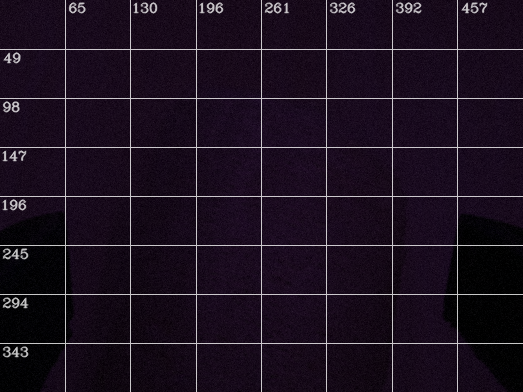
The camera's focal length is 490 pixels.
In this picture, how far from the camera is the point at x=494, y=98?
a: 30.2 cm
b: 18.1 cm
b
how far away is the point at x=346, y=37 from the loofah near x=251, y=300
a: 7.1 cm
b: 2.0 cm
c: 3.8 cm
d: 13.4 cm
d
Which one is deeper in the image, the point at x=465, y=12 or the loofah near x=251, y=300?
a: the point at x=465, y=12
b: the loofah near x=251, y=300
a
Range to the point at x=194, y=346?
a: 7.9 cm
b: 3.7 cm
a
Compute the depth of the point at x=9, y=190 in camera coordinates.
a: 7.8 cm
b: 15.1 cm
b
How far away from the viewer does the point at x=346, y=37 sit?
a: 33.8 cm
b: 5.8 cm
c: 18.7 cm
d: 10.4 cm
c
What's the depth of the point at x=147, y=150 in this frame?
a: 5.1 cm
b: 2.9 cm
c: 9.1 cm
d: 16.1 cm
d
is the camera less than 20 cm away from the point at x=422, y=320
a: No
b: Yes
b
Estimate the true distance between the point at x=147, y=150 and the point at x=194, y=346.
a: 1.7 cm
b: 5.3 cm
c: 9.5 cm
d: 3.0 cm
c
